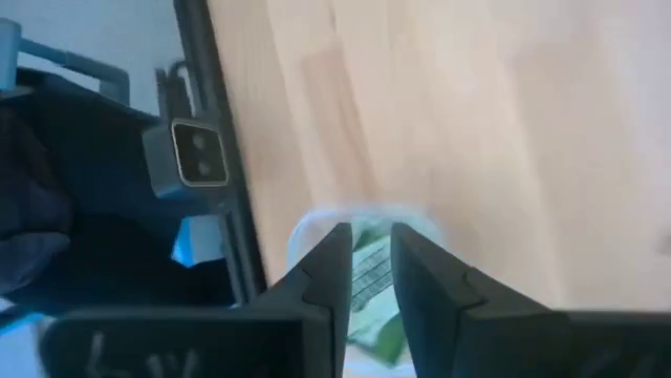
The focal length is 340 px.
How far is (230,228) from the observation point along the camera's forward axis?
24.7cm

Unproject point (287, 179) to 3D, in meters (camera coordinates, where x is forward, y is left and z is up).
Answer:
(0.236, 0.032, 0.007)

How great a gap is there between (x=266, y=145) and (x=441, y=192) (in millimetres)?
123

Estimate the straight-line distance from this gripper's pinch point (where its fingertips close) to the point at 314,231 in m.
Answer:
0.124

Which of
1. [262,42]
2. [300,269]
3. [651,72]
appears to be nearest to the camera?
[300,269]

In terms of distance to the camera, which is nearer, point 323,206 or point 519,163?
point 519,163

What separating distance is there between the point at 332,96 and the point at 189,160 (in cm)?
9.9

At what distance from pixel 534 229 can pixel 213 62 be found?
239 mm

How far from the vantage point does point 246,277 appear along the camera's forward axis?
0.245m

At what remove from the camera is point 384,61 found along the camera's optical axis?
0.212m

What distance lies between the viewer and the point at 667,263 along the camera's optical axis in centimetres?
17.0

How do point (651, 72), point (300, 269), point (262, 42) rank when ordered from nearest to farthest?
point (300, 269) → point (651, 72) → point (262, 42)

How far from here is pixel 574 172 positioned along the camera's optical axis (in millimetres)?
182

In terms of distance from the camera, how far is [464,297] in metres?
0.063

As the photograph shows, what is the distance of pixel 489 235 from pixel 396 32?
134 millimetres

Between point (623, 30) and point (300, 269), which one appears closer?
point (300, 269)

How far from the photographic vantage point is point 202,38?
0.823 feet

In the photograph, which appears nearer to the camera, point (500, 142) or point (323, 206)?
point (500, 142)

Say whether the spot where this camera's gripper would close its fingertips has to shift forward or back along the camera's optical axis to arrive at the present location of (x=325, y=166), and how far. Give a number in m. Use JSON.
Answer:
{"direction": "forward", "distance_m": 0.118}

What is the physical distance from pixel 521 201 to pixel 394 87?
9.9cm

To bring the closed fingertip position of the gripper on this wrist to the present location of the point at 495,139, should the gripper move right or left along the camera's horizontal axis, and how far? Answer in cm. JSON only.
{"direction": "right", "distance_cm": 8.2}

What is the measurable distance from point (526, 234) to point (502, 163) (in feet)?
0.138

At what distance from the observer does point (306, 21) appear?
227mm

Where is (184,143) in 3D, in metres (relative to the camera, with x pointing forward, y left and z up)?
(0.203, 0.090, 0.028)

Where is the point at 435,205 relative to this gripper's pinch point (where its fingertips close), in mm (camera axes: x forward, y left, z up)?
(96, -51, 9)

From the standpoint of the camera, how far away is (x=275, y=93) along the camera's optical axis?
237mm

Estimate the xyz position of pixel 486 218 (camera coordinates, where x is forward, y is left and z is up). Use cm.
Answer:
(19.7, -8.9, -1.7)
